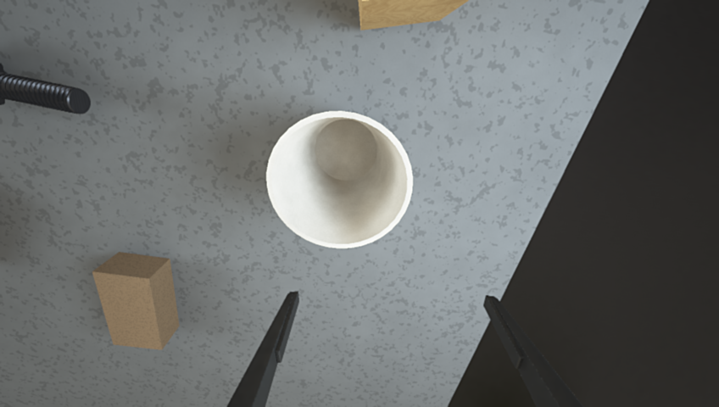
checking depth order, the box at 137,299 or the bolt at 42,93 nearer the camera? Reply in plain English. Answer: The bolt is nearer the lens.
When you look at this photo, can you tell me which of the two, pixel 638,273 or the cup at 339,179, is positioned farther away from the camera that took it? Reply in plain English. Answer: Pixel 638,273 lies farther out.
Pixel 175,126 — depth (centimetres)? Reply in plain English. Answer: Close to 24.7 cm.
How far away from the viewer does pixel 259,331 sit (centimetres)? Reply in plain English. Answer: Somewhere near 35.3 cm.
For pixel 366,154 and pixel 168,320, which is farther from the camera? Reply in plain English. Answer: Pixel 168,320 is further away.
